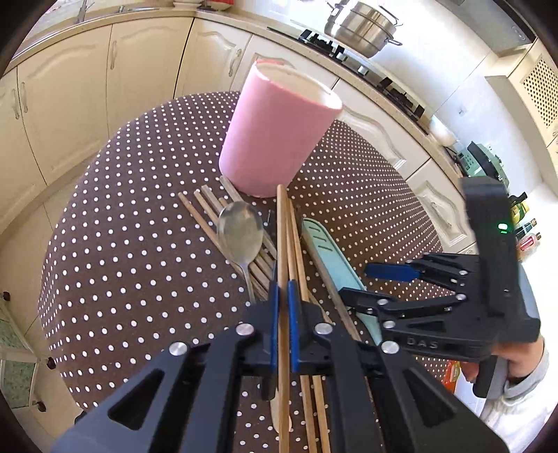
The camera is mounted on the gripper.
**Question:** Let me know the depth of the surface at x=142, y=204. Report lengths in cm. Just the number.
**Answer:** 15.3

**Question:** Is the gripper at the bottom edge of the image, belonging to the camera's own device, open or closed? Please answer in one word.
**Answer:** Closed

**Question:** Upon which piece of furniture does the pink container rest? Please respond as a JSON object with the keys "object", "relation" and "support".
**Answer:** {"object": "pink container", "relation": "on", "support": "table"}

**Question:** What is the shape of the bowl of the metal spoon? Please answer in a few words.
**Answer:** A rounded oval

